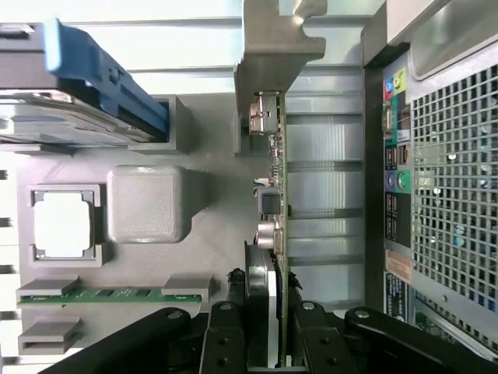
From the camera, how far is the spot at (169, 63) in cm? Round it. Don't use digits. twenty-five centimetres
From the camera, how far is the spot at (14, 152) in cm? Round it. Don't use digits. twenty-three centimetres
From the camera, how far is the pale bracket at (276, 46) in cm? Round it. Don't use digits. nine centimetres
